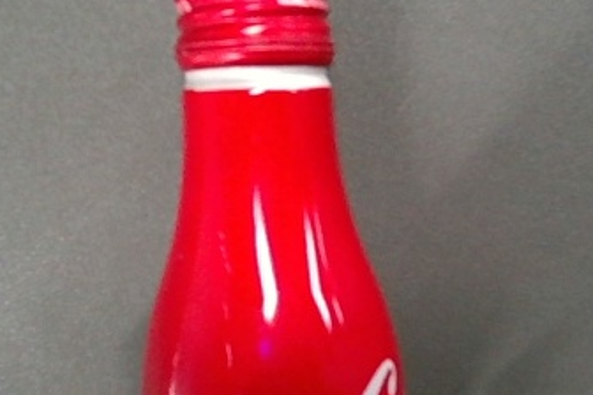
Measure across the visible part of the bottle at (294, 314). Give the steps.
True size ≈ 4.2 cm
Endpoints: (152, 314), (389, 314)
Apparent size = 389 − 152 = 237 px
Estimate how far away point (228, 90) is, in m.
0.11
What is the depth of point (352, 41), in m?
0.15
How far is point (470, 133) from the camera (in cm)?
15.6
